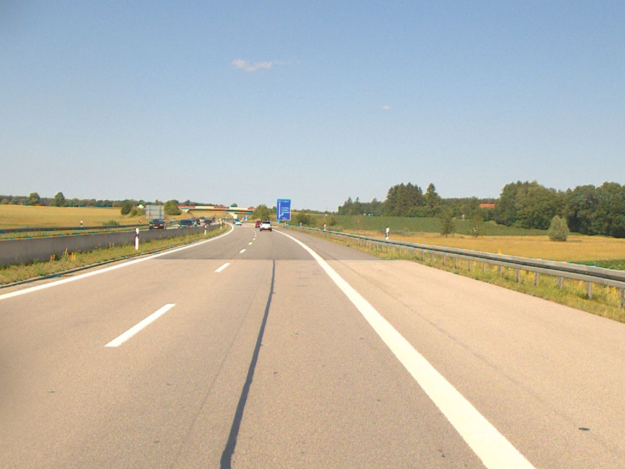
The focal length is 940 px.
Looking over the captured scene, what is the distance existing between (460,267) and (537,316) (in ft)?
44.6

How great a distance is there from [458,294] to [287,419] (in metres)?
14.0

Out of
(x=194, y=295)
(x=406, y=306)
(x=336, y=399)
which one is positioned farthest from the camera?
(x=194, y=295)

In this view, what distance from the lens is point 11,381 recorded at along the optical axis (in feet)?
30.6

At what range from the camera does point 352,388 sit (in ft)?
29.4

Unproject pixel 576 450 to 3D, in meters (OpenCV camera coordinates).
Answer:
(1.83, 1.42, 6.54)

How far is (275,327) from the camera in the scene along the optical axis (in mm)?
14106

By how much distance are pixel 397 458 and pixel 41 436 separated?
258 cm

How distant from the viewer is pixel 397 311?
16.9 meters

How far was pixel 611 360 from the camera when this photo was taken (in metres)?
10.9

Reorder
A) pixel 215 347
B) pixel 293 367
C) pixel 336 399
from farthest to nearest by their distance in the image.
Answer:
pixel 215 347 > pixel 293 367 > pixel 336 399

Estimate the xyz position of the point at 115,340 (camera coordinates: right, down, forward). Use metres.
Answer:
(-2.58, 1.32, 12.38)

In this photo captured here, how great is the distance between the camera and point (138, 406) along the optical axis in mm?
8008

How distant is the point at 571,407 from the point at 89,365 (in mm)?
5117

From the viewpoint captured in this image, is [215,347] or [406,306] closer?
[215,347]

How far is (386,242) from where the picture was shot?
48.2 meters

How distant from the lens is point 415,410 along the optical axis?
796cm

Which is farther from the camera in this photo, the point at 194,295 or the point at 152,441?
the point at 194,295

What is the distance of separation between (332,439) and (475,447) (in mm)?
1022

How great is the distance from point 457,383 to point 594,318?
747cm

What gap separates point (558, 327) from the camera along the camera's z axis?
47.0ft

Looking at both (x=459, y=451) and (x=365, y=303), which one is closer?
(x=459, y=451)

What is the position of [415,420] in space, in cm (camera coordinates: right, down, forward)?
(81, 139, 740)
